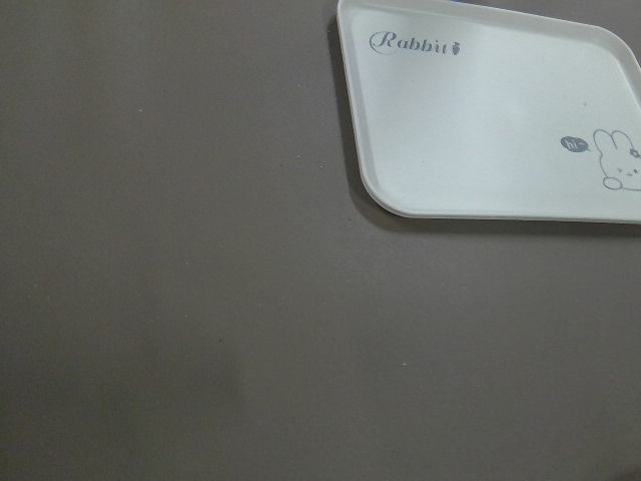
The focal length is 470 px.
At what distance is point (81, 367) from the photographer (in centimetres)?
24.0

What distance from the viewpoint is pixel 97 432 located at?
0.230 metres

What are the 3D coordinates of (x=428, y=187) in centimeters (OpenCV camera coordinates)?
(7.8, -4.0, 34.0)

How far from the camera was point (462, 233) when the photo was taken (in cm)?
33.1

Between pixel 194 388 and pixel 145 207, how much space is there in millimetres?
113

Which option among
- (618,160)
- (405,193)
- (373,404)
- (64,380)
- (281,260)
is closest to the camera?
(64,380)

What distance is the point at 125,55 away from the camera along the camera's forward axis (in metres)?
0.329

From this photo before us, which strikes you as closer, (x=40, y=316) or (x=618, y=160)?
(x=40, y=316)

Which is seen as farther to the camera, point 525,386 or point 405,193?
point 405,193

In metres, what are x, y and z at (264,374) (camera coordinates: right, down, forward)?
(-0.031, 0.073, 0.260)

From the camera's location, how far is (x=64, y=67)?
313 millimetres

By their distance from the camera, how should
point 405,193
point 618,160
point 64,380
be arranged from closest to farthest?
point 64,380
point 405,193
point 618,160

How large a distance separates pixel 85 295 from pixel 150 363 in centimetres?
5.3

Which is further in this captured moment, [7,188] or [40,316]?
[7,188]

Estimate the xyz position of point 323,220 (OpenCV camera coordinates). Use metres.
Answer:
(0.001, -0.015, 0.310)

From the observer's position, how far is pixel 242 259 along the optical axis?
0.937ft

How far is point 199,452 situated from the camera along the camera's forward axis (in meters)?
0.236

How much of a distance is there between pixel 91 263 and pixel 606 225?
0.371m

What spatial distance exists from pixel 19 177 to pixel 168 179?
0.084 m

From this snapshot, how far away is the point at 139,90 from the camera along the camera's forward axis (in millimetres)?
319

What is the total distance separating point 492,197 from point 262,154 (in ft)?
0.568

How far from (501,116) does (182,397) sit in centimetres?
32.6

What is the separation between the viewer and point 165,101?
32.0 centimetres
